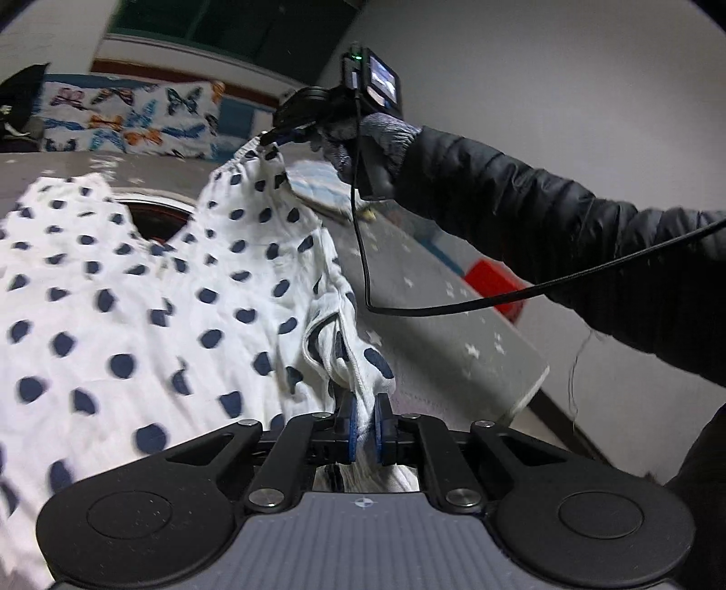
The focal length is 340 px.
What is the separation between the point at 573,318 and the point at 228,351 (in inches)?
70.03

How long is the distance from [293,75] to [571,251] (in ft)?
10.395

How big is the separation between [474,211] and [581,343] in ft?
5.299

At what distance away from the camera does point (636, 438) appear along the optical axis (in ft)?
4.262

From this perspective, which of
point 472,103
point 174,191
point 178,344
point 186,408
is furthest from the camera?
point 472,103

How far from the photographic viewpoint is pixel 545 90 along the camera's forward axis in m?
1.449

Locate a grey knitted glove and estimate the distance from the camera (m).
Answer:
[386, 136], 0.314 m

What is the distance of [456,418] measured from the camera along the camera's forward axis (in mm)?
299

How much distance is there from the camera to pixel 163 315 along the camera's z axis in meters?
0.213

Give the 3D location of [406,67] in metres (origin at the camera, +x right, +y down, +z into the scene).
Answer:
(0.312, -1.913, 2.038)

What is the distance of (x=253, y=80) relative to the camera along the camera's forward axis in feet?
6.788

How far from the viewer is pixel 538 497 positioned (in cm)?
5.5

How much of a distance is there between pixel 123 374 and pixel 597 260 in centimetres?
37.6

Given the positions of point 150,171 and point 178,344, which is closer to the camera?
point 178,344

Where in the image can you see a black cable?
(454, 309)

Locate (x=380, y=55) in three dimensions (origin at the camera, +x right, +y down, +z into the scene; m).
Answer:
(0.128, -2.174, 2.160)

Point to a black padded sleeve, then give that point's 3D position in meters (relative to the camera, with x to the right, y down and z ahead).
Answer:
(567, 236), at (0.185, -0.075, 0.262)

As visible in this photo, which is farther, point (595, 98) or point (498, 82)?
point (498, 82)

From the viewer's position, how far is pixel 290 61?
2.303 meters

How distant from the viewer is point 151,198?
0.360m
